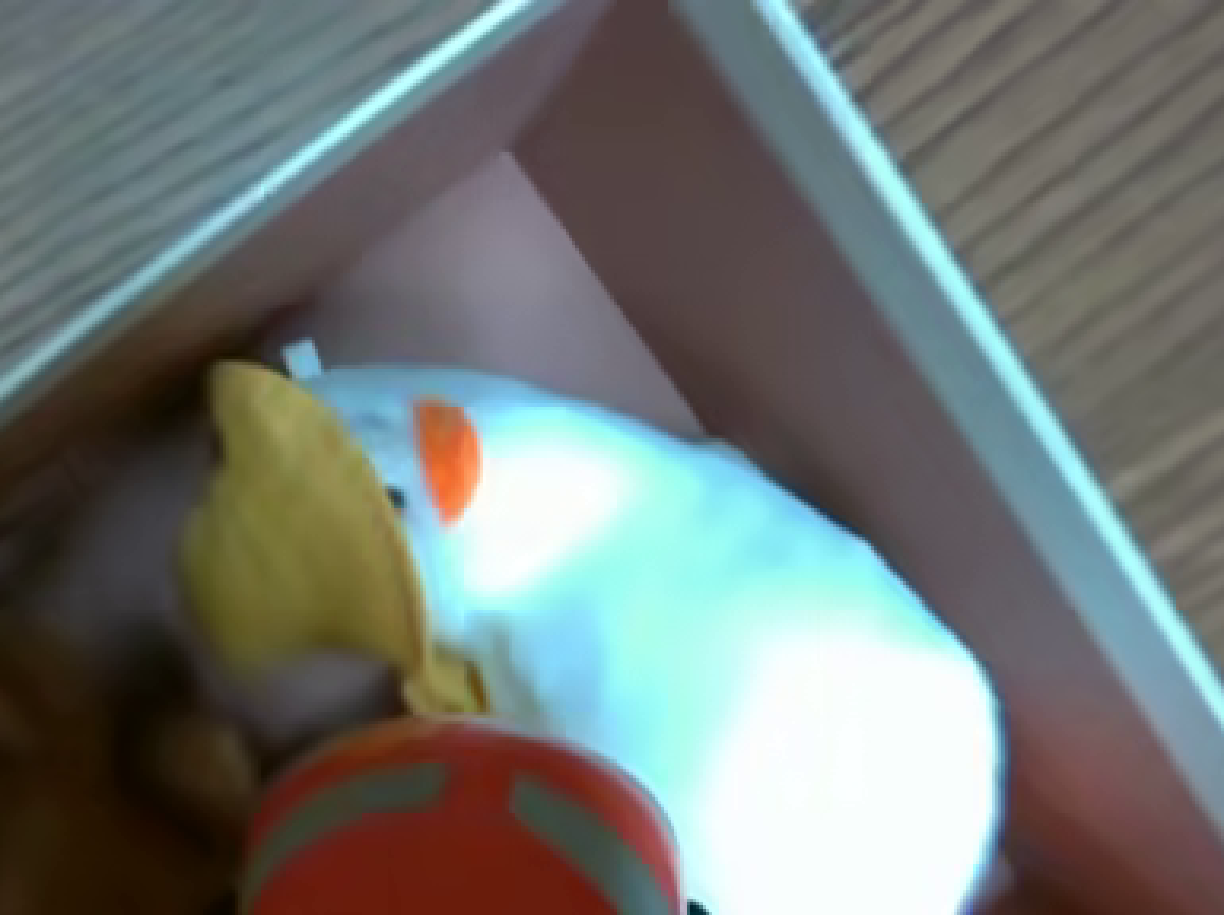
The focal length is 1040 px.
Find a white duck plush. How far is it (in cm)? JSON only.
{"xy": [694, 633], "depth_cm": 14.1}
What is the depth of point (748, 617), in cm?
14.1
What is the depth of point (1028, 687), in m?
0.151
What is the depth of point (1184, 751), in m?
0.129
